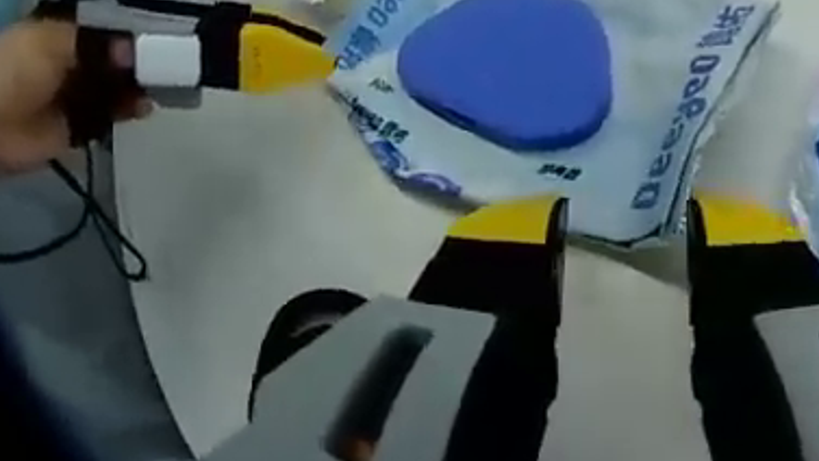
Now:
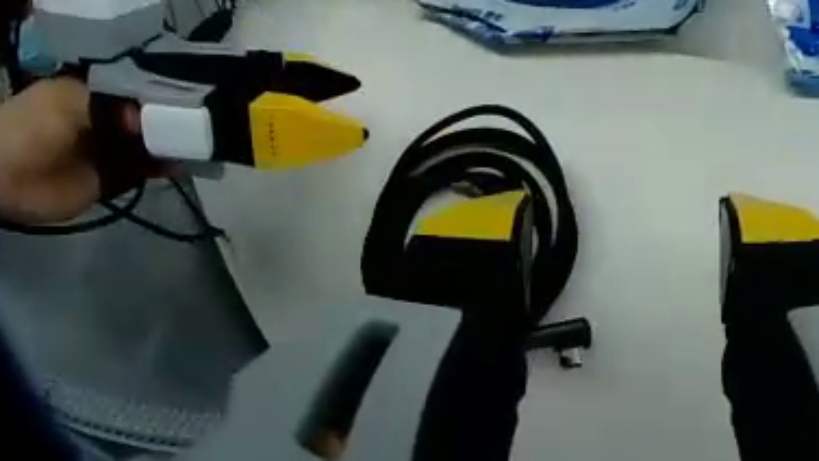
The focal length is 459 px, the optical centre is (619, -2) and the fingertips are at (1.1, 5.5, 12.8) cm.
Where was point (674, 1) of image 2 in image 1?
[636, 190]
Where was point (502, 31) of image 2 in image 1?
[401, 164]
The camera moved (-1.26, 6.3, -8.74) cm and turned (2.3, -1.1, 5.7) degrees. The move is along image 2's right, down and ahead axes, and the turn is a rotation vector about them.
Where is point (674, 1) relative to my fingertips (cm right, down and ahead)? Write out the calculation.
In image 1: (636, 190)
Lens distortion: small
Without the rotation = (636, 190) rotated by (-2.3, 1.1, -5.7) degrees = (665, 209)
Shift in y = 209 - 1 = 208 px
Pixels from centre = 209 - (-2) = 211 px
Depth = (focal length · move down - pixels from centre · move ahead) / shift = (459 · 6.3 - 211 · (-8.74)) / 208 = (2891.7 - (-1844.14)) / 208 = 4735.84 / 208 = 22.8 cm
Right of the camera = (x - centre x) · depth / focal length = (674 - 619) · 22.8 / 459 = 2.7 cm
Down from the camera = (y - centre y) · depth / focal length = (1 - (-2)) · 22.8 / 459 = 0.1 cm
Offset = (right, down, depth) - fingertips = (2.7, 0.1, 22.8) - (1.1, 5.5, 12.8) = (1.6, -5.4, 10.0) cm
Would closing now pinch that exact spot? no
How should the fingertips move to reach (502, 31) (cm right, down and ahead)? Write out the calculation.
In image 1: (401, 164)
Lens distortion: too large to triangulate
Depth by eye ≈ 25.2 cm
Right of the camera ≈ -6.6 cm
Down from the camera ≈ 1.9 cm
Offset = (right, down, depth) - fingertips = (-6.6, 1.9, 25.2) - (1.1, 5.5, 12.8) = (-7.7, -3.6, 12.4) cm
Would closing now pinch that exact spot? no
